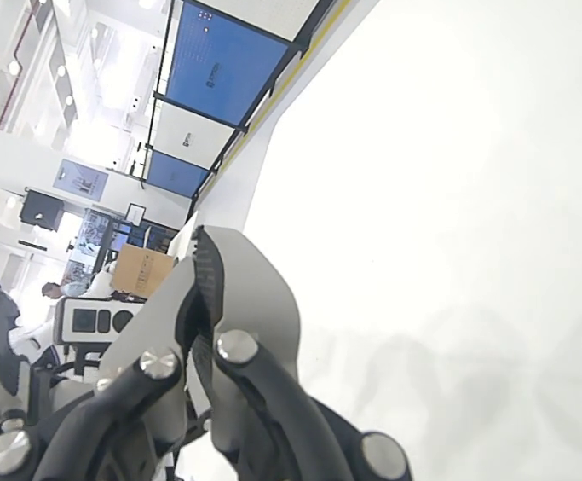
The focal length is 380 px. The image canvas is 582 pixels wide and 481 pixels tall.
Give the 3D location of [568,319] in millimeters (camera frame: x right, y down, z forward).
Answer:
(105, 32, 167)

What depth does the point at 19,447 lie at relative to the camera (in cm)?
6.1

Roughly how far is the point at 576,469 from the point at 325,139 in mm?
365

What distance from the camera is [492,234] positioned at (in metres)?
0.211

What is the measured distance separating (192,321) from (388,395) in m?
0.175

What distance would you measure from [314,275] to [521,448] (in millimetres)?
227

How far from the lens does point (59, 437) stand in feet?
0.202

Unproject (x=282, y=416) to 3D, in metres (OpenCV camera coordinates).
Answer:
(-0.002, 0.034, 0.071)

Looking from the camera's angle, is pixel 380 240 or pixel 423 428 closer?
pixel 423 428

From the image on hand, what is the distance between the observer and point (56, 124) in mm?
4669

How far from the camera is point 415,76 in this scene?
0.320 m

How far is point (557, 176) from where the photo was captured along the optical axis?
7.54 inches

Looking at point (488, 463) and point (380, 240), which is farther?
point (380, 240)

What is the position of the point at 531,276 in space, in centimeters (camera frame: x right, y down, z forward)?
(10.2, 1.7, 18.6)

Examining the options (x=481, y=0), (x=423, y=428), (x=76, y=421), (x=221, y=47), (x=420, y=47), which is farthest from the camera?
(x=221, y=47)

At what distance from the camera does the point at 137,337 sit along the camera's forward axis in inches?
3.59

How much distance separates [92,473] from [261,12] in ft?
9.743

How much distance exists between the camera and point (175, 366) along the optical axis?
78 mm

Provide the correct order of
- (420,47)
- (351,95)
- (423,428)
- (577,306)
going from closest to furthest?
1. (577,306)
2. (423,428)
3. (420,47)
4. (351,95)

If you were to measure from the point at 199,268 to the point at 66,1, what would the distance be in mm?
5596

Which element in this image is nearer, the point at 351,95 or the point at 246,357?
the point at 246,357

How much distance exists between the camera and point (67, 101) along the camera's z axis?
4.758 metres

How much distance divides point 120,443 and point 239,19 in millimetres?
3028
